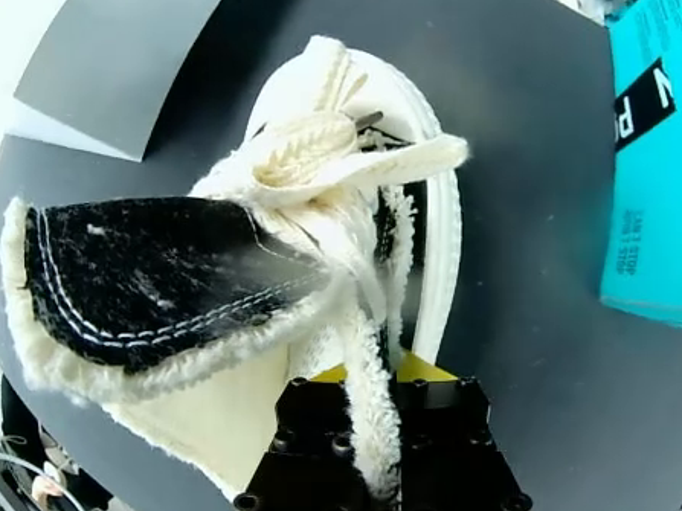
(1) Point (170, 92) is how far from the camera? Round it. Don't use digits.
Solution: twenty-three centimetres
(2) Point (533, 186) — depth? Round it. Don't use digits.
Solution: nineteen centimetres
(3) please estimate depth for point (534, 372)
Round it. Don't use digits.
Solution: nineteen centimetres
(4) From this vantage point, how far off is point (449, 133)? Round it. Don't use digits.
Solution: twenty centimetres
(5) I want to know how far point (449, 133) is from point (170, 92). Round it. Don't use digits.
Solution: twenty-three centimetres
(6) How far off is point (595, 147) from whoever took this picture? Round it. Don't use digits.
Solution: nineteen centimetres
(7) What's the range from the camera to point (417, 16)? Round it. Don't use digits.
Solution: twenty-one centimetres
